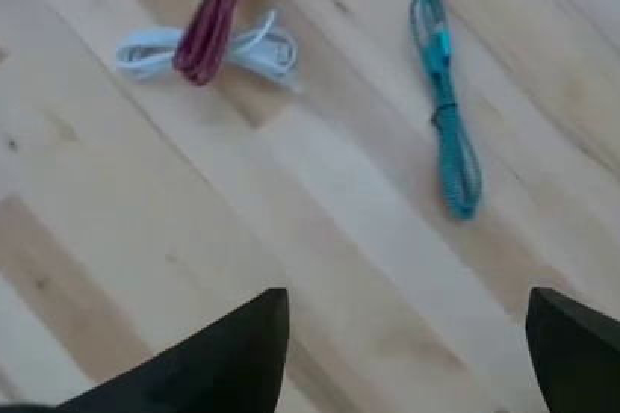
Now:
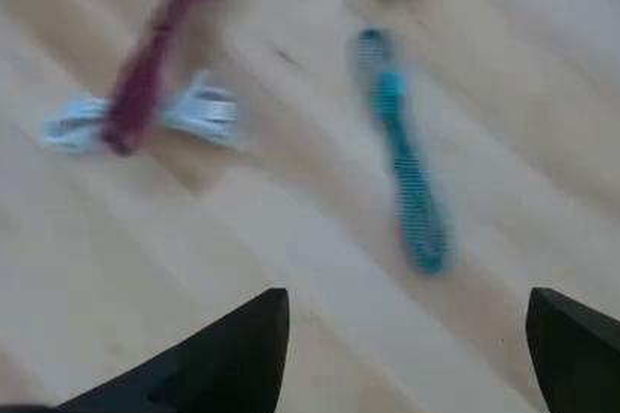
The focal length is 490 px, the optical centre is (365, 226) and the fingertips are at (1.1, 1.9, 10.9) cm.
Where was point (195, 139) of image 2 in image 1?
[258, 77]
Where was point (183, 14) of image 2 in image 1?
out of view
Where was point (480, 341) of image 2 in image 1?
[498, 283]
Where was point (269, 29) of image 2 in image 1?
out of view
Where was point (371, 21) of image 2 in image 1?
out of view
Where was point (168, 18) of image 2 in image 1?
out of view
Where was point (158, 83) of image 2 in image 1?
[232, 21]
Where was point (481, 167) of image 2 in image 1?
[514, 131]
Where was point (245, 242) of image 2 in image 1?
[296, 177]
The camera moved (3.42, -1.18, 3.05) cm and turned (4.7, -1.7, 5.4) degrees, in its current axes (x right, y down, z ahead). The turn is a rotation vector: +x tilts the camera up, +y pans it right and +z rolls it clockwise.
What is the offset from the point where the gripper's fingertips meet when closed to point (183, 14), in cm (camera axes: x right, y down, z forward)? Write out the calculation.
In image 1: out of view, so can't triangulate
Estimated depth: about 29.3 cm
Right of the camera: about -11.0 cm
Down from the camera: about -12.8 cm
From the fingertips = (right, down, depth) - fingertips = (-11.0, -12.8, 29.3) - (1.1, 1.9, 10.9) = (-12.1, -14.7, 18.4) cm
Between the fingers? no
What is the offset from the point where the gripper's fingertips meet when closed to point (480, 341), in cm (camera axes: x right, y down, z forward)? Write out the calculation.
In image 1: (498, 283)
Lens distortion: small
With the camera's turn undone = (498, 283) rotated by (-4.7, 1.7, -5.4) degrees = (522, 311)
Shift in x = 522 - 480 = 42 px
Pixels from centre = 522 - 365 = 157 px
Depth = (focal length * move right - pixels from centre * move ahead) / shift = (490 * 3.42 - 157 * 3.05) / 42 = (1675.8 - 478.85) / 42 = 1196.95 / 42 = 28.5 cm
Right of the camera = (x - centre x) * depth / focal length = (480 - 365) * 28.5 / 490 = 6.7 cm
Down from the camera = (y - centre y) * depth / focal length = (341 - 226) * 28.5 / 490 = 6.7 cm
From the fingertips = (right, down, depth) - fingertips = (6.7, 6.7, 28.5) - (1.1, 1.9, 10.9) = (5.6, 4.8, 17.6) cm
Between the fingers? no
